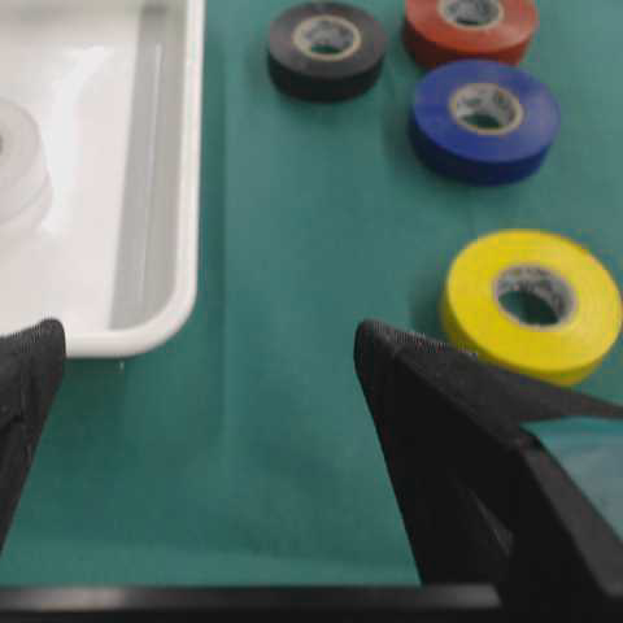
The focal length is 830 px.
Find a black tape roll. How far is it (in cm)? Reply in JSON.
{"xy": [327, 46], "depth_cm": 47.3}
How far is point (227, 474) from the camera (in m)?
0.34
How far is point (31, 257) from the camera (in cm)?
40.5
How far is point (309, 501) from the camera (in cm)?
33.1
